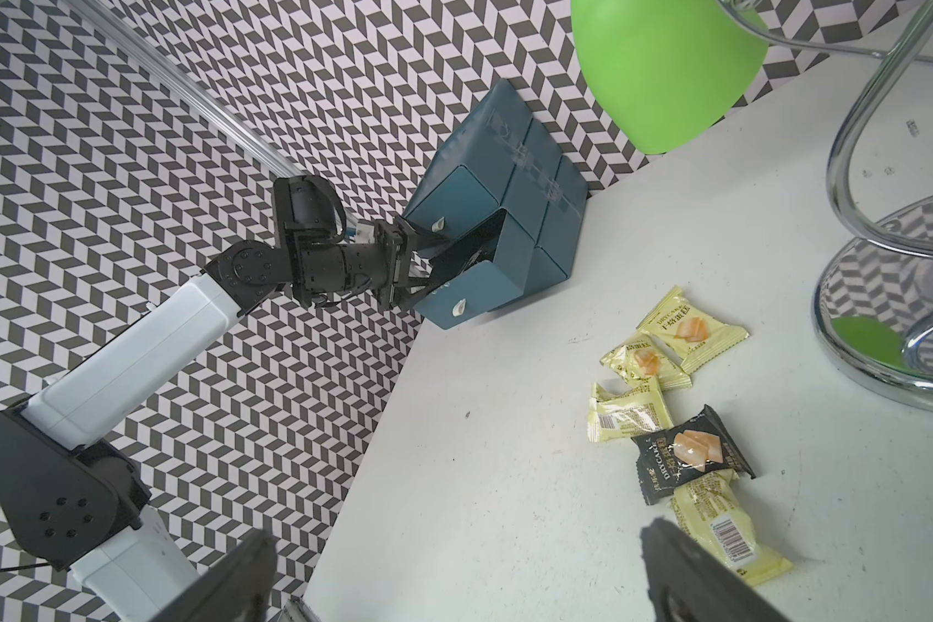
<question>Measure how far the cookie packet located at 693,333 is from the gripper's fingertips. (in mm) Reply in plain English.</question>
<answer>The cookie packet located at 693,333 sits 325 mm from the gripper's fingertips.</answer>
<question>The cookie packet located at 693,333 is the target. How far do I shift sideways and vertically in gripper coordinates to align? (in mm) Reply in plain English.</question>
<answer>To center the cookie packet located at 693,333 on the tool axis, the gripper moves 223 mm right and 63 mm down.</answer>
